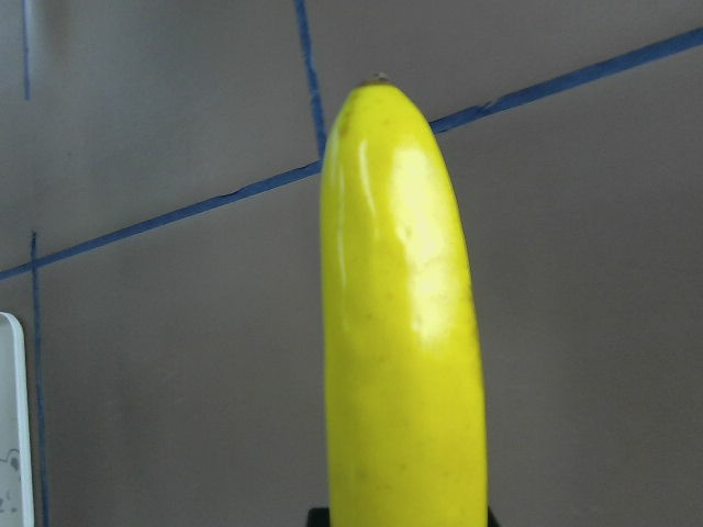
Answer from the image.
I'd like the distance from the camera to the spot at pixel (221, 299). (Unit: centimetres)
44.4 centimetres
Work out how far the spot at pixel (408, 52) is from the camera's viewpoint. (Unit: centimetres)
37.5 centimetres
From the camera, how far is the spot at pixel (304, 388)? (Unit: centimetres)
39.6 centimetres
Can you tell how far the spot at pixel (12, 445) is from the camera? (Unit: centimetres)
57.4 centimetres
